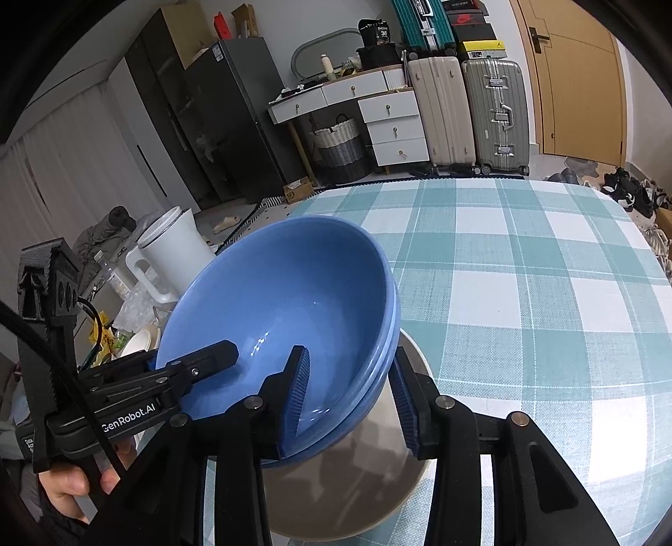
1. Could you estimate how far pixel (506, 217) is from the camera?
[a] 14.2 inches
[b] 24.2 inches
a
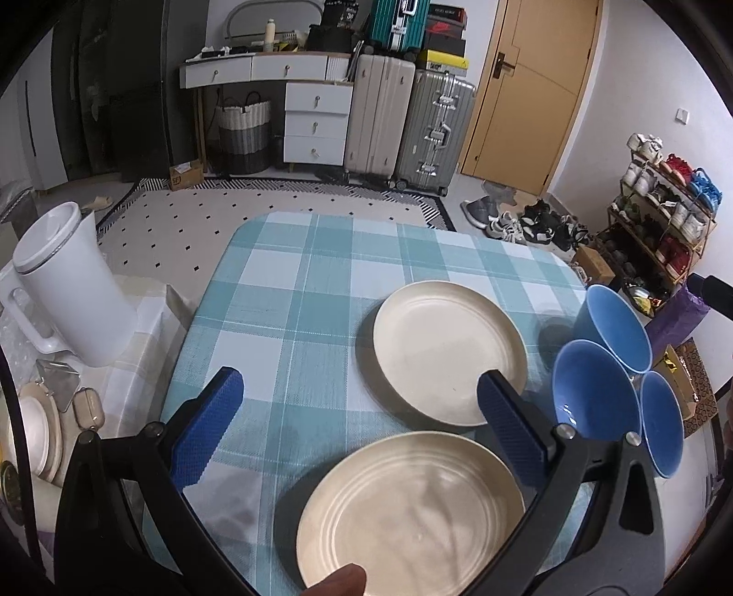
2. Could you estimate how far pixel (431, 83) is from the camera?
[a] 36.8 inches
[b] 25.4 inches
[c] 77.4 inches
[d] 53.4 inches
d
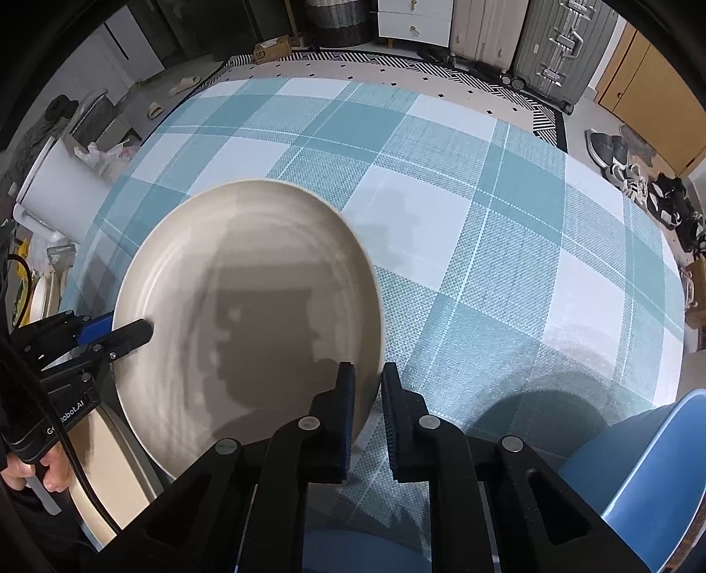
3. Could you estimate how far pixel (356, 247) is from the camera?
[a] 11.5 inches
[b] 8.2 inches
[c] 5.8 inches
c
